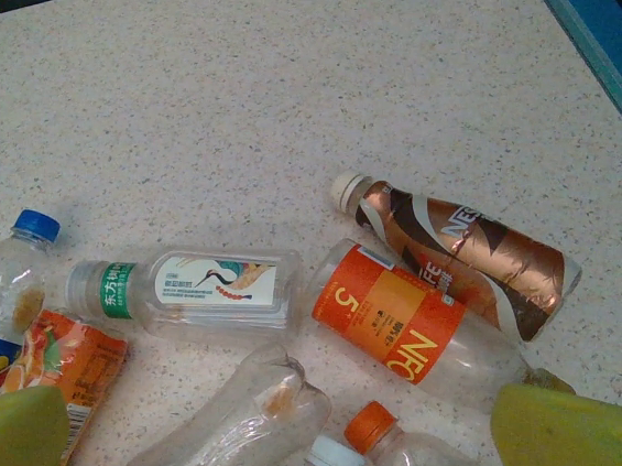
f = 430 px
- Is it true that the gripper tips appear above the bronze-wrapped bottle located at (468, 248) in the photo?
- Nope
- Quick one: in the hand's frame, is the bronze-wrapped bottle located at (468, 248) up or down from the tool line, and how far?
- 0.043 meters down
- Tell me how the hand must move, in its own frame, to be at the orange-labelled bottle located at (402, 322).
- 0.073 meters to the right, 0.075 meters down, 0.133 meters forward
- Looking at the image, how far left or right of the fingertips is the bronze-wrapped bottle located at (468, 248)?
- 0.116 meters to the right
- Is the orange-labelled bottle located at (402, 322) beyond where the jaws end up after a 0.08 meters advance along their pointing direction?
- Yep
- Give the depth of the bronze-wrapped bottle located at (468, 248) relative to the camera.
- 0.258 meters
